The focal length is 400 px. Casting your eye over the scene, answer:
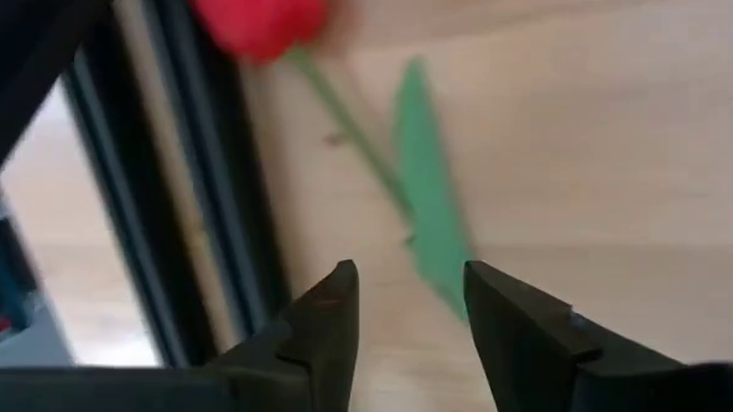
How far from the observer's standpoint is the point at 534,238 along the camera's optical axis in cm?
13.9

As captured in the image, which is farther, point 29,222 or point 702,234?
point 29,222

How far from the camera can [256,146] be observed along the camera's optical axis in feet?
0.58

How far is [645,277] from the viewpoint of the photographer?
0.13 m

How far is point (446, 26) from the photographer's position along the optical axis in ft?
0.42

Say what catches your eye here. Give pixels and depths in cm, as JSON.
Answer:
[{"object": "dark frame rail", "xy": [212, 193], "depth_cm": 17.5}, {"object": "bud", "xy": [258, 11], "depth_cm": 13.8}]

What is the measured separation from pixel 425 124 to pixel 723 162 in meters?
0.09

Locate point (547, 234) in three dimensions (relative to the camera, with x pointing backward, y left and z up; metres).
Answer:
(-0.137, -0.063, -0.010)

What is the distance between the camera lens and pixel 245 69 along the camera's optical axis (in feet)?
0.55

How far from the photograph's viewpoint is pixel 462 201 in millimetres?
146

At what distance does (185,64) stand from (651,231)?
17.7 cm

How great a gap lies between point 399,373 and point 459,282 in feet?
0.20

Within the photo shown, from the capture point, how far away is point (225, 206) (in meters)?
0.17

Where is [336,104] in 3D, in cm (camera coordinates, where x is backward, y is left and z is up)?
(-15.5, 1.2, 3.9)

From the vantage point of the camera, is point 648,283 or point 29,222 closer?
point 648,283

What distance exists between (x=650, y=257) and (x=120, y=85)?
23.2 centimetres

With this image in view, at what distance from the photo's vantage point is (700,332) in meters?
0.12
